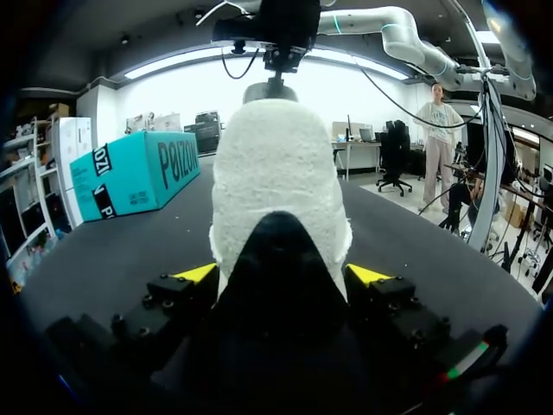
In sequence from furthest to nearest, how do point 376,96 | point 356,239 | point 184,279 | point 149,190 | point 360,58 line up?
point 376,96 > point 360,58 > point 149,190 > point 356,239 > point 184,279

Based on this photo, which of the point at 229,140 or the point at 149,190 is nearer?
the point at 229,140

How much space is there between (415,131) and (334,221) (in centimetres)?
510.7

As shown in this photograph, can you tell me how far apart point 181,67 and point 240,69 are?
1108 millimetres

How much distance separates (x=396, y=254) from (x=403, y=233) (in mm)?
46

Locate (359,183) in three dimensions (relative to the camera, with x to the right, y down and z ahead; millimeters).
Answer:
(1404, -348, 2968)

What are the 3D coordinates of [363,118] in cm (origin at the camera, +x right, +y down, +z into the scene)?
(171.5, -173.7, 316.9)

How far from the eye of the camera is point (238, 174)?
0.258 ft

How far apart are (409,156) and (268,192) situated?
9.311 ft

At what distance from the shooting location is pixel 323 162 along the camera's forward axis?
0.081 meters

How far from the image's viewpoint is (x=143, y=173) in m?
0.270

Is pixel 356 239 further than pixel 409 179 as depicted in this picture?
No

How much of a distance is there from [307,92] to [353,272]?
11.272 ft

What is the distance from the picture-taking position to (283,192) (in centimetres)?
7.8

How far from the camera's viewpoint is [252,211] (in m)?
0.078

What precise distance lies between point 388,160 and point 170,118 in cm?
330.7

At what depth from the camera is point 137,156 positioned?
256mm

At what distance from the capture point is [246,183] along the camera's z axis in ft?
0.257

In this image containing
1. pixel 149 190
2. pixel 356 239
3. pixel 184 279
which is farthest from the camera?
pixel 149 190

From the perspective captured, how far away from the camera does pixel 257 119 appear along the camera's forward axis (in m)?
0.077

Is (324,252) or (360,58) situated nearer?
(324,252)

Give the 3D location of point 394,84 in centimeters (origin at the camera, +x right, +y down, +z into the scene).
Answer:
(272.7, -283.5, 298.5)

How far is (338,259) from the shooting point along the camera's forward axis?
0.275 feet
